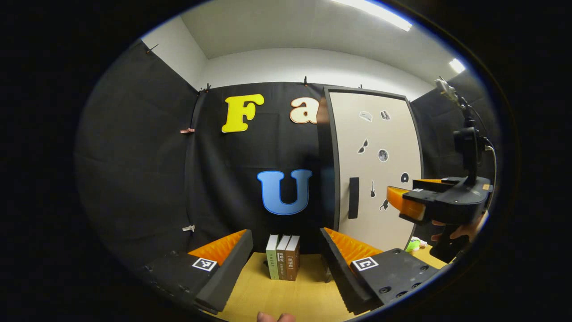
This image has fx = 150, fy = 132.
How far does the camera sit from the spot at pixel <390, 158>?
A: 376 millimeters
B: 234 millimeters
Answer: A
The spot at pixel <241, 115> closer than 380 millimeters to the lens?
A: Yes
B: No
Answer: B
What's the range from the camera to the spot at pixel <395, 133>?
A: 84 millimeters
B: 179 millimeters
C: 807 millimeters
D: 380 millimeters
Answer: D
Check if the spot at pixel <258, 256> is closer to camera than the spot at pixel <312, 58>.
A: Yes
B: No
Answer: A
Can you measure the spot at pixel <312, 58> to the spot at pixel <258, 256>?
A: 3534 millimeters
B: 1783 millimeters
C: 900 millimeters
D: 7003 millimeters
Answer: B
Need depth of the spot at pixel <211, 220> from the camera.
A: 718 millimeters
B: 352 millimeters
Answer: A
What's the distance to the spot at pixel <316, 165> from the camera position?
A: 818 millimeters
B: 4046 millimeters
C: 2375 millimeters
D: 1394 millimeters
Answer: A
